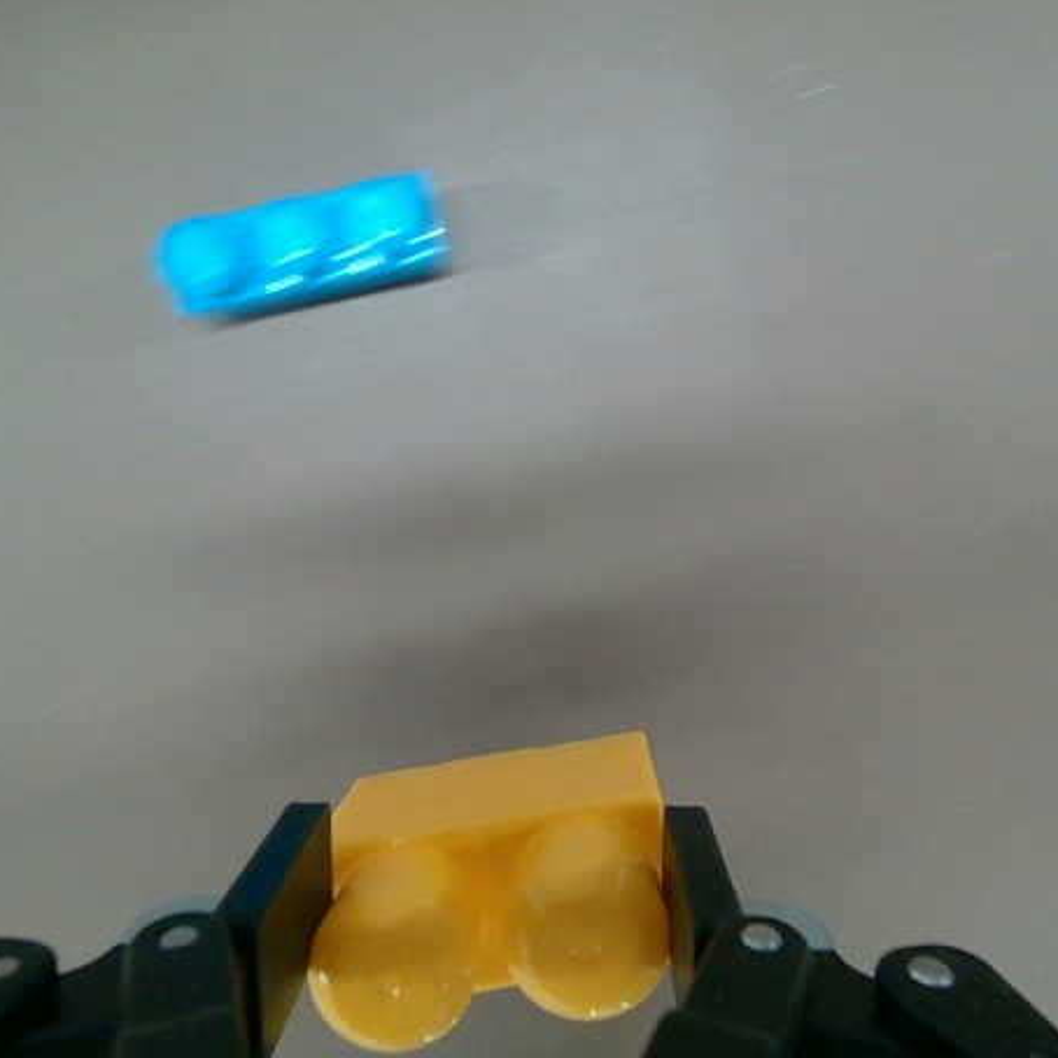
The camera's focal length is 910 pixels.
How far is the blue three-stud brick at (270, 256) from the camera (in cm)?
31.6
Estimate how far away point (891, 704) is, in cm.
40.0
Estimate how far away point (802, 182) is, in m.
0.364
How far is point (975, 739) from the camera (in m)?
0.404
